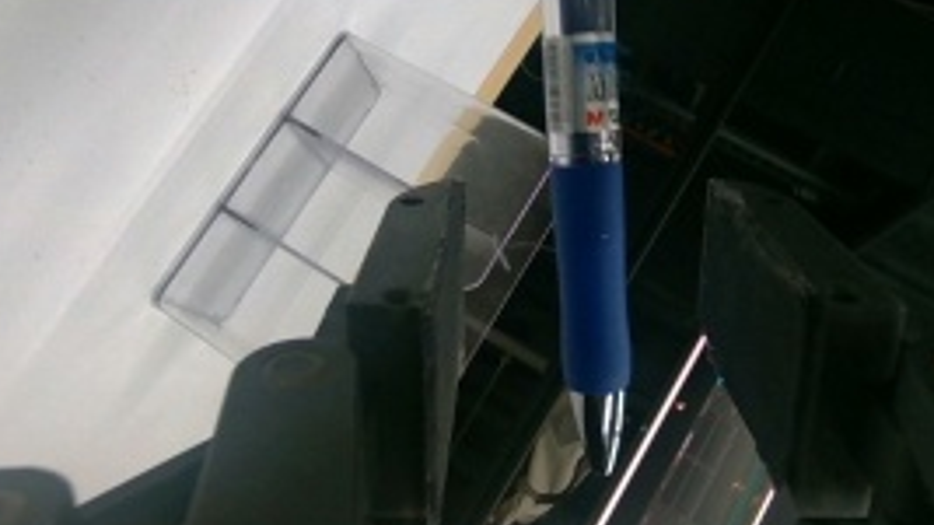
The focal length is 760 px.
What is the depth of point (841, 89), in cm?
197.0
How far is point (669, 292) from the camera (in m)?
1.881
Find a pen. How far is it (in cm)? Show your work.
Pixel: (582, 103)
Edges: (554, 216), (620, 213)
Apparent size = √((620 − 554)² + (216 − 213)²) = 66 px
True size ≈ 1.1 cm
Distance from the camera = focal length × true size / apparent size = 760 × 1.1 / 66 = 12.7 cm
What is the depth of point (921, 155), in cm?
191.8
